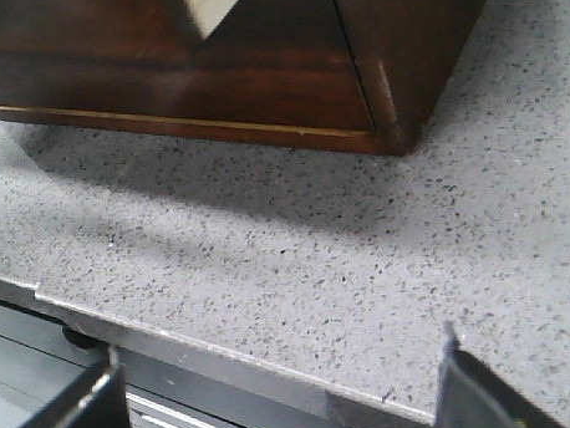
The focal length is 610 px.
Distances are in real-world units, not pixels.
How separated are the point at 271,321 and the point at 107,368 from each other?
16.2cm

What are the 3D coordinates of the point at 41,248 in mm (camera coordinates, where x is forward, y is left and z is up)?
(360, 144, -20)

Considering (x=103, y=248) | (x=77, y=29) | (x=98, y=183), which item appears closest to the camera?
(x=77, y=29)

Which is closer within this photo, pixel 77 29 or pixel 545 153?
pixel 77 29

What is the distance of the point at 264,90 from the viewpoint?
30.4 cm

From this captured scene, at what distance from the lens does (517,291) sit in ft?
0.764

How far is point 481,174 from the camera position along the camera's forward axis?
27.5 cm

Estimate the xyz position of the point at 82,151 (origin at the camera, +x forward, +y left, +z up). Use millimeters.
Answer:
(413, 137, 42)

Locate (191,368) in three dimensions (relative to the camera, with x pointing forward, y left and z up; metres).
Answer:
(0.302, 0.047, -0.077)

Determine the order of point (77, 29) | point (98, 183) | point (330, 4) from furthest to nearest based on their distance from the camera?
point (98, 183)
point (330, 4)
point (77, 29)

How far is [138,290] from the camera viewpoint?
308 millimetres

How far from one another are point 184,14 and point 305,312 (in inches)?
5.29

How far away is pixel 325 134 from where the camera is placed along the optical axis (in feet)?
1.015

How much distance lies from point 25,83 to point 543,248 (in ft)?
1.140

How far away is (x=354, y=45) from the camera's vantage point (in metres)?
0.254

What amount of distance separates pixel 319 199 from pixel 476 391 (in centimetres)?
21.0

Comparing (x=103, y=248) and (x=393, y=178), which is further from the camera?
(x=103, y=248)

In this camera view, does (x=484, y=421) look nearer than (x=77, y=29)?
Yes

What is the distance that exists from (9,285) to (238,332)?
6.50 inches

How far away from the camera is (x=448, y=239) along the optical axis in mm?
259

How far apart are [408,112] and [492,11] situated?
103 mm

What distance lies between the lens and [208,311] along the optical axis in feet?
0.927

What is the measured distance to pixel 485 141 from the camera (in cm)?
28.6
